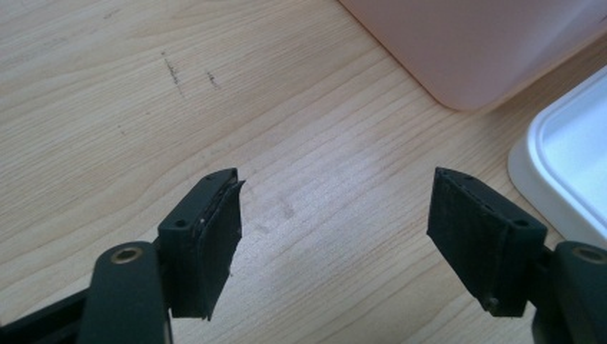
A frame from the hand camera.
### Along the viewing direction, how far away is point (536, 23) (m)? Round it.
0.12 m

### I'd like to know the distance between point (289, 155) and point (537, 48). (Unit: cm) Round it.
13 cm

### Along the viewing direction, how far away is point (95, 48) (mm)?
212 mm

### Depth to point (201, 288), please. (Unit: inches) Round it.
3 in

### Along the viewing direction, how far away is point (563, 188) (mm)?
136 mm

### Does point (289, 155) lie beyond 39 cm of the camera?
no

